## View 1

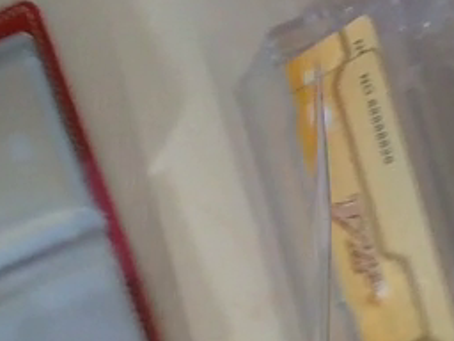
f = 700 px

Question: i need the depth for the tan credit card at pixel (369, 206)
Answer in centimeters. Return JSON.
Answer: {"result_cm": 18.8}

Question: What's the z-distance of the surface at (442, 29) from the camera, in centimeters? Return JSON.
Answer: {"result_cm": 17.7}

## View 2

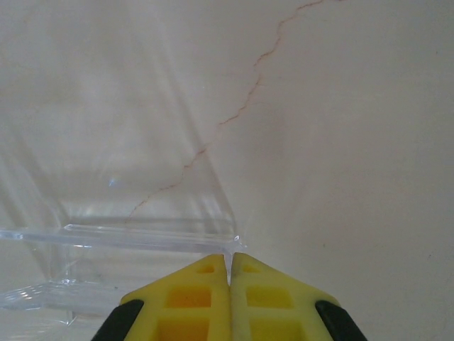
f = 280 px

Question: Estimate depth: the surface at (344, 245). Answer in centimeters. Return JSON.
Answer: {"result_cm": 14.5}

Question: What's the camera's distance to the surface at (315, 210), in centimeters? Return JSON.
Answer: {"result_cm": 14.4}

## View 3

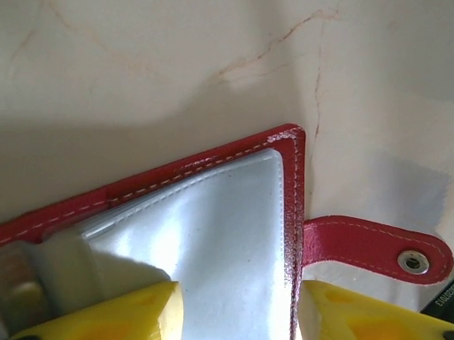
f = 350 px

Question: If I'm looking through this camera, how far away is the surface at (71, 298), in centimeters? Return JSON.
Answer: {"result_cm": 7.3}

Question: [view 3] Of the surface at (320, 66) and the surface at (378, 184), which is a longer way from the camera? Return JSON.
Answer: {"result": "surface at (378, 184)"}

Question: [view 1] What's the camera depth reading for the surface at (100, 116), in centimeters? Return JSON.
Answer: {"result_cm": 24.4}

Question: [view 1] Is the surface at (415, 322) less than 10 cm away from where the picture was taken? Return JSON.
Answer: {"result": false}

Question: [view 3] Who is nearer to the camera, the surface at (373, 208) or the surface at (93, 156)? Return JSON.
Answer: {"result": "surface at (93, 156)"}

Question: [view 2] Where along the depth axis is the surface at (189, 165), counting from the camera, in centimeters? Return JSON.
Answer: {"result_cm": 14.8}

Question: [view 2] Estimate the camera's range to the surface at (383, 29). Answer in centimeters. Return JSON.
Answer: {"result_cm": 13.0}

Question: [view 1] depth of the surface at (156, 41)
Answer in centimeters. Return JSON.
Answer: {"result_cm": 24.2}

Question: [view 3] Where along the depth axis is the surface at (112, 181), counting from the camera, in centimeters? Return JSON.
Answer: {"result_cm": 7.5}

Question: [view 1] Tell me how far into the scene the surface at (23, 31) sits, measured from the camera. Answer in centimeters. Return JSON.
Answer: {"result_cm": 25.0}

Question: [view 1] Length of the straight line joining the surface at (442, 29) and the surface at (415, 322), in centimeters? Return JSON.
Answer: {"result_cm": 7.7}

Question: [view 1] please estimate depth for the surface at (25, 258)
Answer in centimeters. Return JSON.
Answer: {"result_cm": 23.7}

